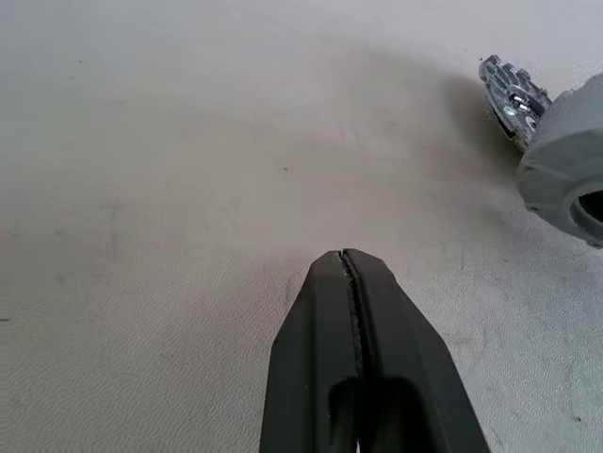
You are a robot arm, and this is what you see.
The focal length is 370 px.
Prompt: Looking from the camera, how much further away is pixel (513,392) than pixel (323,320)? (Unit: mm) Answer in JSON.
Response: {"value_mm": 40}

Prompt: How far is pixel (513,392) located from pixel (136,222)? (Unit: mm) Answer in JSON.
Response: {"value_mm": 124}

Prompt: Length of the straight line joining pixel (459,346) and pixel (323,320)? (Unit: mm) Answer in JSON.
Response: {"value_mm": 64}

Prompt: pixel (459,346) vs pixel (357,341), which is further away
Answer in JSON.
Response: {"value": "pixel (459,346)"}

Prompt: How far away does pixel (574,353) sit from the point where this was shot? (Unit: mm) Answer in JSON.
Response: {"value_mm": 118}

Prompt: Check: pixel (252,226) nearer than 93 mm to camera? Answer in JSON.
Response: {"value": false}

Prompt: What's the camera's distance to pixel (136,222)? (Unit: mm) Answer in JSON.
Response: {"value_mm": 115}

